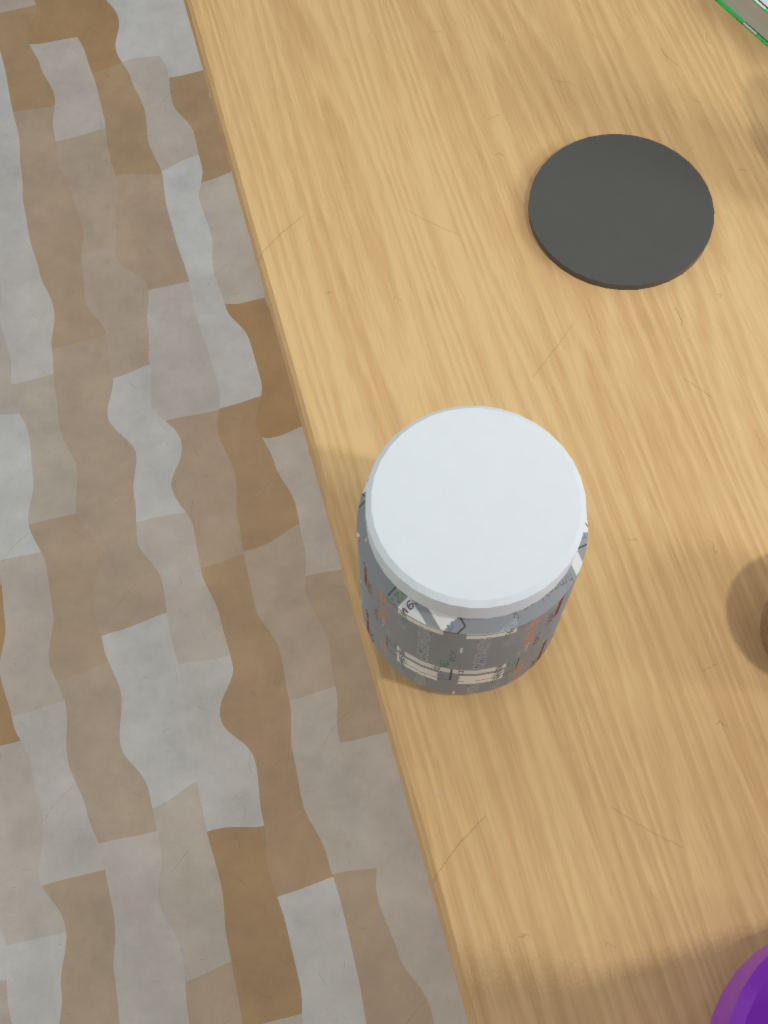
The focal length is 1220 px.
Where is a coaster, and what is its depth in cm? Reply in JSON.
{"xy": [620, 212], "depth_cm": 57.4}
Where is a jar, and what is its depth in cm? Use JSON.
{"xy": [469, 547], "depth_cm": 40.1}
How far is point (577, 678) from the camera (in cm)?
48.9
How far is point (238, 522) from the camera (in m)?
1.24
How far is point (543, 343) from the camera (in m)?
0.55
